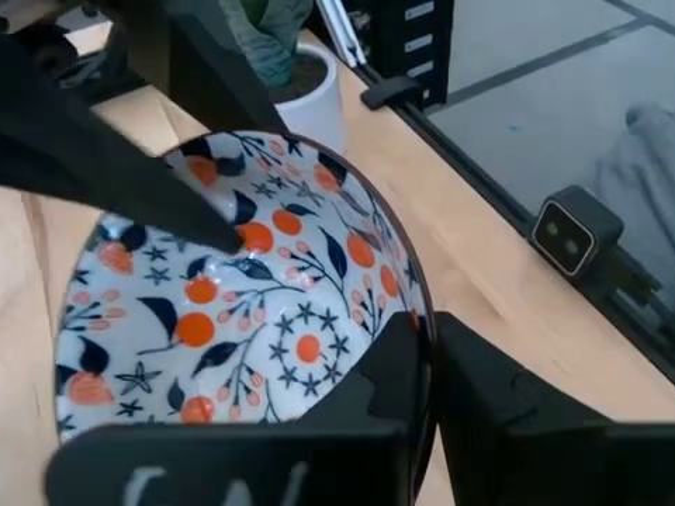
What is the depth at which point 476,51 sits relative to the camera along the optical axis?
2.011 m

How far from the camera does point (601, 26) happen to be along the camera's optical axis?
202.8cm

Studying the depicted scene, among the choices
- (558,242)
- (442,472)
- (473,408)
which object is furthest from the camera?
(558,242)

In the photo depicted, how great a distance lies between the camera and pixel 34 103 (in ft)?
0.348

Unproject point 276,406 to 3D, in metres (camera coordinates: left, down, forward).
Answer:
(0.020, 0.050, 0.151)

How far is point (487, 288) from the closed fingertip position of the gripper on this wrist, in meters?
0.222

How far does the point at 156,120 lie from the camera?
0.488m

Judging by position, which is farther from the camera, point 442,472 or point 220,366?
point 442,472

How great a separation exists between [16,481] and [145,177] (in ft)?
0.881

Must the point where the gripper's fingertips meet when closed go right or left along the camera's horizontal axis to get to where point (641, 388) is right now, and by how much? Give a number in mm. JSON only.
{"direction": "right", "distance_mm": 163}

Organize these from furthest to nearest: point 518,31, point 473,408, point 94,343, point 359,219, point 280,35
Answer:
point 518,31 → point 280,35 → point 94,343 → point 359,219 → point 473,408

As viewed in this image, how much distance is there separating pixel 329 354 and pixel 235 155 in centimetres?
6.9

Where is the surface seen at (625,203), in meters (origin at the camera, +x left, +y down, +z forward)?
(-0.314, -0.055, 0.465)

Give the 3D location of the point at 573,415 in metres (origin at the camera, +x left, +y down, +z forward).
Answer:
(-0.031, 0.022, 0.057)

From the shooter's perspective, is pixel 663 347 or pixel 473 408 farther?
pixel 663 347

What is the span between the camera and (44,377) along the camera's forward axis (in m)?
0.325

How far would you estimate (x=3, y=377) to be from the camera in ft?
1.082

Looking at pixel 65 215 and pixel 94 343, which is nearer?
pixel 94 343

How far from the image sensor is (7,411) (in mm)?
315

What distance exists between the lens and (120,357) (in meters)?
0.154

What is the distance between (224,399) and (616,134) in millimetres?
1847

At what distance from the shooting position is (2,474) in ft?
0.951

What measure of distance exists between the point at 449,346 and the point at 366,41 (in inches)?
23.50

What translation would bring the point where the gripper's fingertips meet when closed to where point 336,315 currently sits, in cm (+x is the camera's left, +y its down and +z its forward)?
(2.1, 0.0, 4.3)

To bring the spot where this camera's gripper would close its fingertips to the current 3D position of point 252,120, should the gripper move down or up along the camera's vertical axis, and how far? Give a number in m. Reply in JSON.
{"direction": "up", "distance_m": 0.058}

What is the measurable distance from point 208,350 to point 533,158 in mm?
1637
